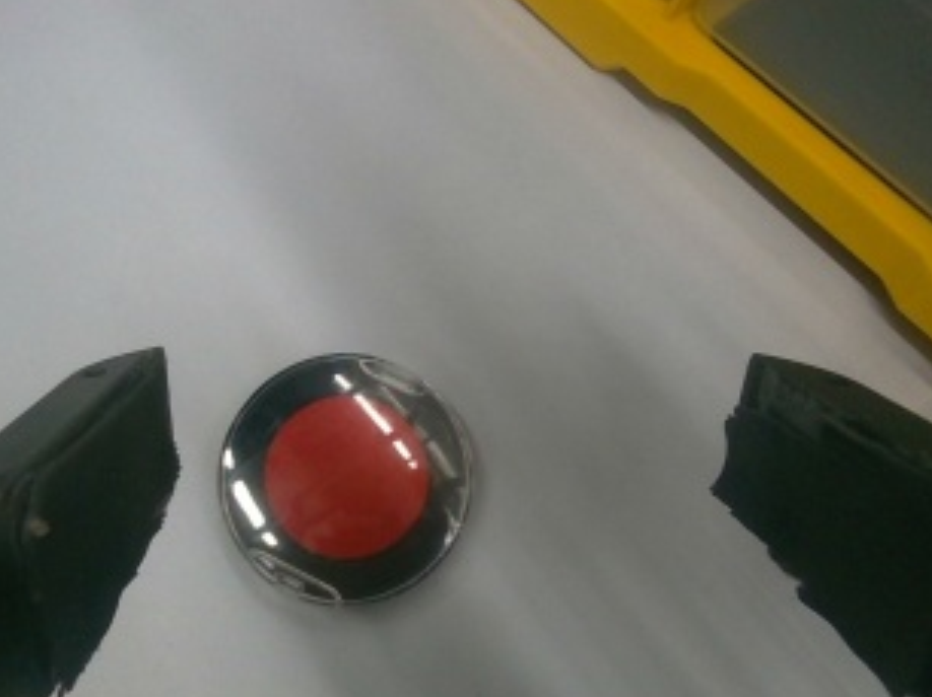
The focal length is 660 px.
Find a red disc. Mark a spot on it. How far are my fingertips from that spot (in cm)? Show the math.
Where the fingertips would meet: pixel (434, 387), depth ≈ 11.2 cm
Red disc: pixel (345, 476), depth ≈ 16.2 cm
Forward = object depth - fingertip depth = 16.2 - 11.2 = 5.0 cm
Right of the fingertips ≈ -1.8 cm
Down from the fingertips ≈ 2.5 cm
Straight-line distance = √(forward² + right² + down²) = √(5.0² + (-1.8)² + 2.5²) = 5.9 cm
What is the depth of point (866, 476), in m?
0.072
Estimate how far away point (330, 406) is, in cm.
16.8
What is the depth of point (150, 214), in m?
0.195
